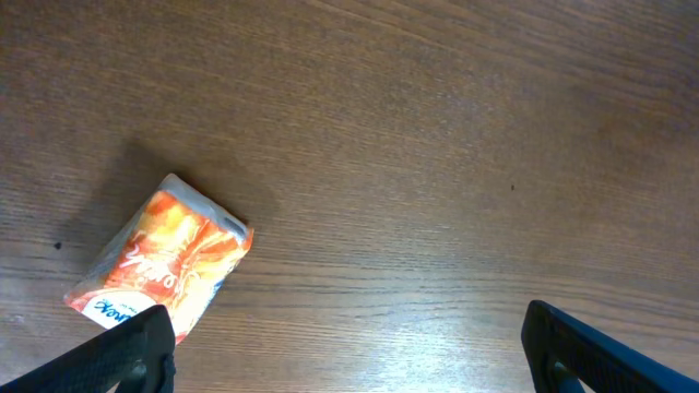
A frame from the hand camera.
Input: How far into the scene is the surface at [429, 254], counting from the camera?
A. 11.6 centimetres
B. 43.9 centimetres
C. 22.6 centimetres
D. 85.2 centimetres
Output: C. 22.6 centimetres
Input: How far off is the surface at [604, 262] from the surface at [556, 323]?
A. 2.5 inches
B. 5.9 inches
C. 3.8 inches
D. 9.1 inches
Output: D. 9.1 inches
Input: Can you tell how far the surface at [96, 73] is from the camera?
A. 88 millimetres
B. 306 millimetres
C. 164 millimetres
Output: C. 164 millimetres
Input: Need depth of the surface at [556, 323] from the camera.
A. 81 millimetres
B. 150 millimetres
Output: A. 81 millimetres
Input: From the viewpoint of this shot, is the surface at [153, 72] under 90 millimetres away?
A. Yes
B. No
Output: B. No
